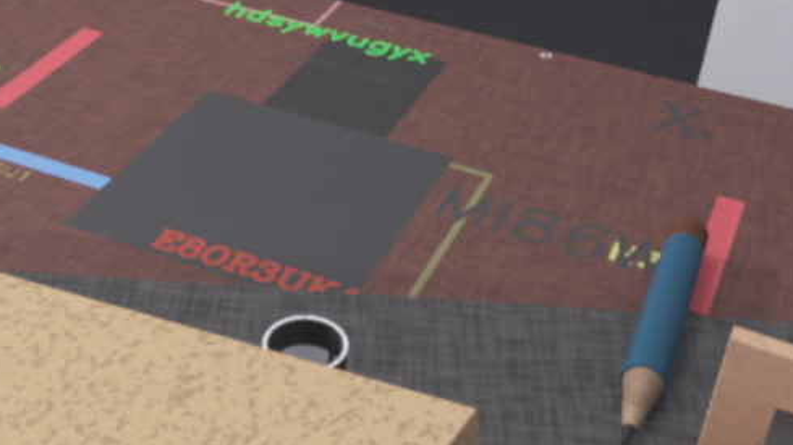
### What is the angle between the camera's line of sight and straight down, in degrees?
Around 54 degrees.

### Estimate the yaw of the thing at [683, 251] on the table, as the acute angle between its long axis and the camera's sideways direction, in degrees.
Around 70 degrees.

